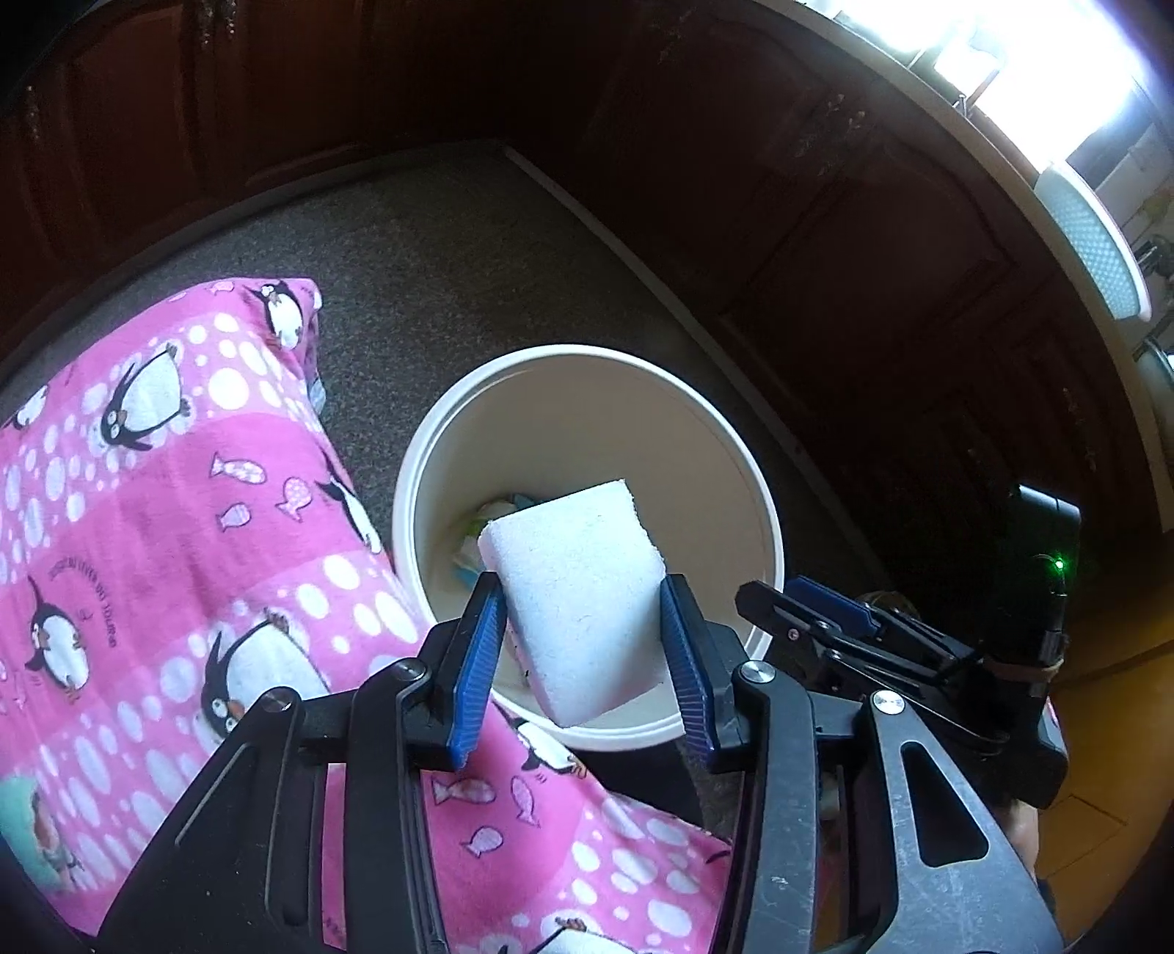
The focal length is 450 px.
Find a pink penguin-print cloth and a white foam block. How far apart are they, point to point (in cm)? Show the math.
Pink penguin-print cloth: pixel (226, 555), depth ≈ 12.2 cm
White foam block: pixel (580, 571), depth ≈ 11.1 cm
Gap in the image plane ≈ 12.4 cm
Depth gap = 12.2 - 11.1 = 1.1 cm
Straight-line distance = sqrt(gap in the image plane^2 + depth gap^2) = sqrt(12.4^2 + 1.1^2) = 12.4 cm
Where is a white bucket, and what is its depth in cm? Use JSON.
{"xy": [548, 422], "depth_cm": 37.3}
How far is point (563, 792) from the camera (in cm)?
15.6
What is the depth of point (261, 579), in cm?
12.4
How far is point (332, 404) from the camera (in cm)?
70.6
